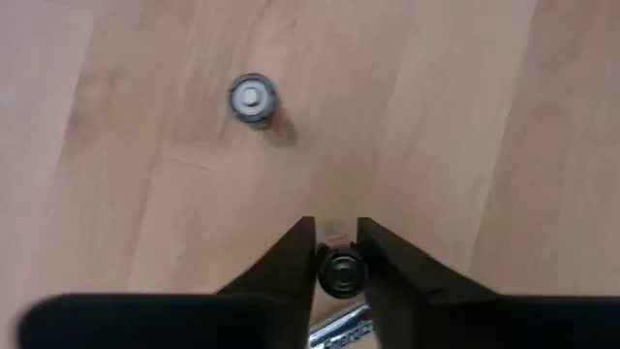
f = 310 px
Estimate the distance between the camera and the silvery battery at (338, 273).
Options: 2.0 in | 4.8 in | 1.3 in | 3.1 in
3.1 in
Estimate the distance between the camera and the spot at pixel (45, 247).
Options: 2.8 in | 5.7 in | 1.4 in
5.7 in
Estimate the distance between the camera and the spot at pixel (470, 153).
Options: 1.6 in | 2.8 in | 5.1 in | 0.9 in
5.1 in
